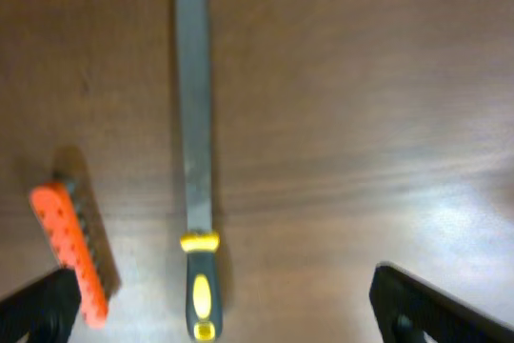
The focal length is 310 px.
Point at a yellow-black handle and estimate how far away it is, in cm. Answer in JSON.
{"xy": [200, 244], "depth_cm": 20.5}
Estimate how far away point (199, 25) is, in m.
0.159
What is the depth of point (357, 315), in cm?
25.0
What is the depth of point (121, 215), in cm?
21.3
